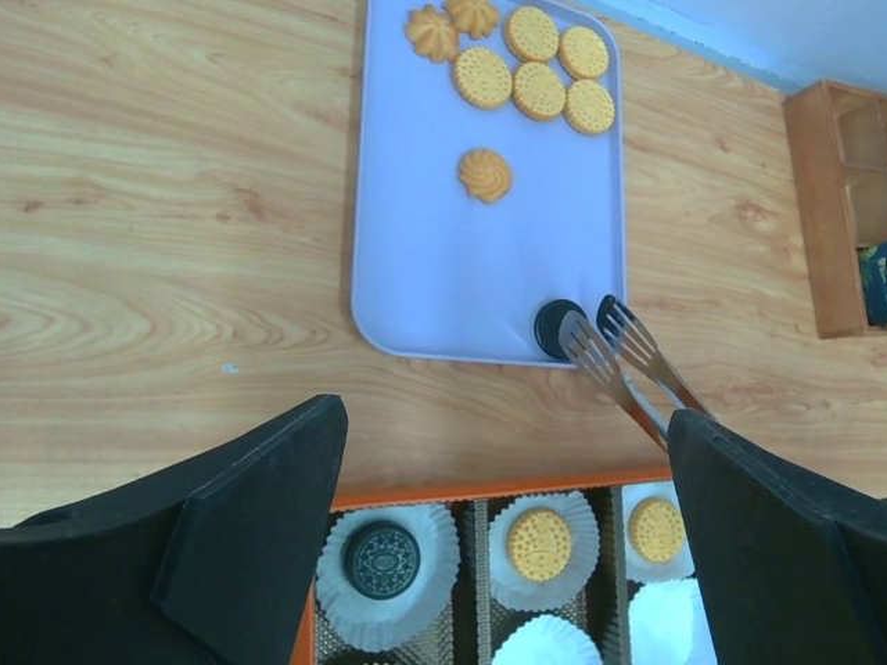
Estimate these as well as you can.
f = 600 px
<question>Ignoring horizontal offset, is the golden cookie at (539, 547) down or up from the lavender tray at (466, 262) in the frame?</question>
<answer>Down.</answer>
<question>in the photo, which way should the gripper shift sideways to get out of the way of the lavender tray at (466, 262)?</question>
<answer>Right.</answer>
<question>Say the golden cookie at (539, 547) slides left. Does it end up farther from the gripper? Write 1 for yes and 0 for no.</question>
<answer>0</answer>
